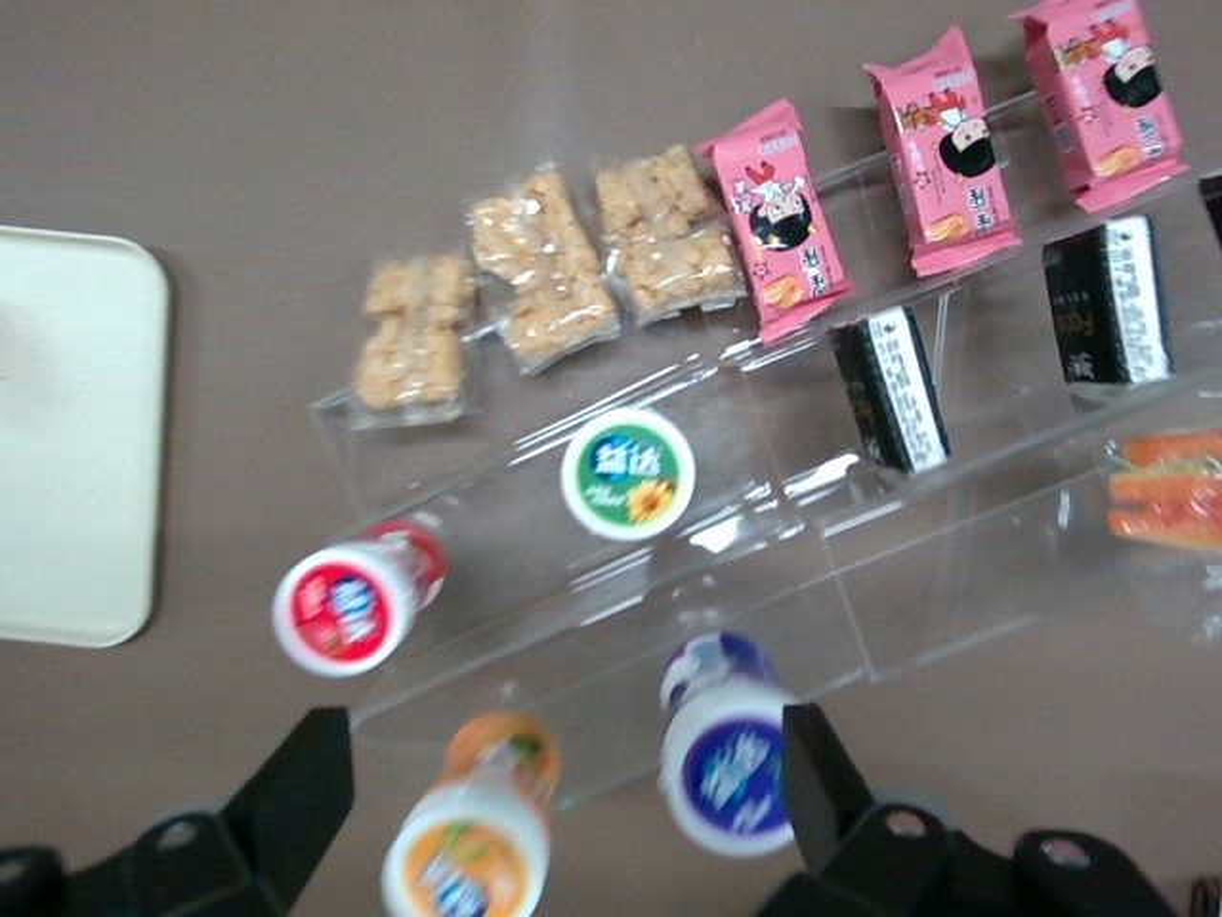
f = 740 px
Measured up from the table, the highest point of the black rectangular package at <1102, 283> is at 144 mm.
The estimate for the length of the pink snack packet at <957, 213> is 115 mm.
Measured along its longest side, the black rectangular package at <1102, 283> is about 71 mm.
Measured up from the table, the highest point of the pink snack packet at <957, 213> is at 68 mm.
